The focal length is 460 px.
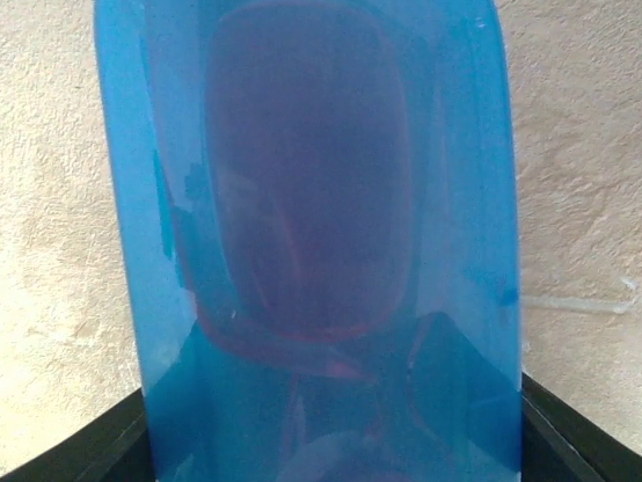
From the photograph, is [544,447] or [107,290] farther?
[107,290]

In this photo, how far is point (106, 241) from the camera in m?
0.10

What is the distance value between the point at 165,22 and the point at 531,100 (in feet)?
0.24

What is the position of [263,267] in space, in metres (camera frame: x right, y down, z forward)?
(-0.011, 0.005, 0.088)

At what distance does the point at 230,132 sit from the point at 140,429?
5.3cm

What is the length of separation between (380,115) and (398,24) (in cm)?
1.7

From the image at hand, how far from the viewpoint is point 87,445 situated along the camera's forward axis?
6.3 centimetres

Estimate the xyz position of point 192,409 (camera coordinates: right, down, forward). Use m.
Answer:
(-0.022, 0.029, 0.079)

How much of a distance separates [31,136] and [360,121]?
72mm

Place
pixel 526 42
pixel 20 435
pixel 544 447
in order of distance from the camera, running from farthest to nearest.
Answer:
pixel 20 435 > pixel 526 42 > pixel 544 447

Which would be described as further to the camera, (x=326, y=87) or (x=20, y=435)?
(x=20, y=435)

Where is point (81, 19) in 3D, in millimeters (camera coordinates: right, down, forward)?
(-50, -46, 94)

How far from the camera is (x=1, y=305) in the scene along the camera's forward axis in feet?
0.35

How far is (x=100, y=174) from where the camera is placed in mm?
100

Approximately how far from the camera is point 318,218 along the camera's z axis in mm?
87

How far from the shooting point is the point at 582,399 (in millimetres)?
100

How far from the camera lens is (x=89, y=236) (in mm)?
103

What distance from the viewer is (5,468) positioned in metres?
0.12

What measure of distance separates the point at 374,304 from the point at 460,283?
17 millimetres

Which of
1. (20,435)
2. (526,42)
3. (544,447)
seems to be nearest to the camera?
(544,447)

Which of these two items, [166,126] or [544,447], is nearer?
[544,447]

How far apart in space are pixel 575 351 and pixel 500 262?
2.9 cm

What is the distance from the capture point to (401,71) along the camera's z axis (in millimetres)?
84
